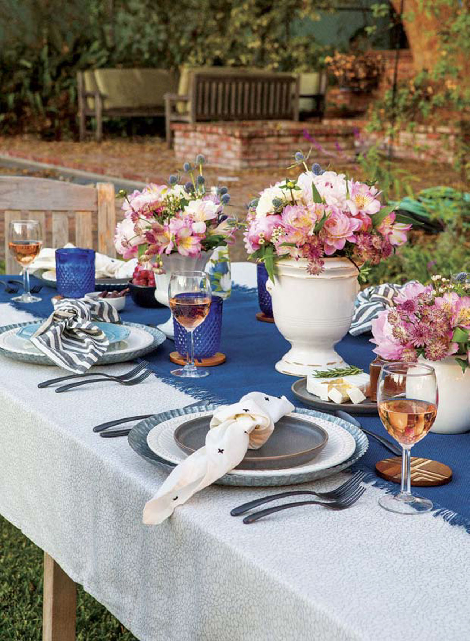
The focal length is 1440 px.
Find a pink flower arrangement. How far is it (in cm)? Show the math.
Position in the image: (321, 221)
Edges: (247, 218), (410, 225)
Size in the image = √((410 − 247)² + (225 − 218)²) = 163 px
Actual size ≈ 26.8 cm
Depth = focal length × actual size ÷ size in the image = 1440 × 26.8 ÷ 163 = 236.8 cm
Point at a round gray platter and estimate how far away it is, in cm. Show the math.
Position in the image: (247, 481)
Edges: (127, 438), (358, 457)
Size in the image = √((358 − 127)² + (457 − 438)²) = 232 px
Actual size ≈ 32.0 cm
Depth = focal length × actual size ÷ size in the image = 1440 × 32.0 ÷ 232 = 198.6 cm
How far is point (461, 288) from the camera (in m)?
2.111
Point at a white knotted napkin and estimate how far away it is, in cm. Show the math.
Position in the image: (219, 451)
Edges: (144, 521), (285, 396)
Size in the image = √((285 − 144)² + (521 − 396)²) = 188 px
Actual size ≈ 25.0 cm
Depth = focal length × actual size ÷ size in the image = 1440 × 25.0 ÷ 188 = 191.5 cm
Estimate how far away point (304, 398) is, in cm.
227.8
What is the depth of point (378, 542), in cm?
177.9
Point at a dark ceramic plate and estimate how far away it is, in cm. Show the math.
Position in the image: (272, 452)
Edges: (175, 438), (324, 447)
Size in the image = √((324 − 175)² + (447 − 438)²) = 149 px
Actual size ≈ 21.1 cm
Depth = focal length × actual size ÷ size in the image = 1440 × 21.1 ÷ 149 = 203.9 cm
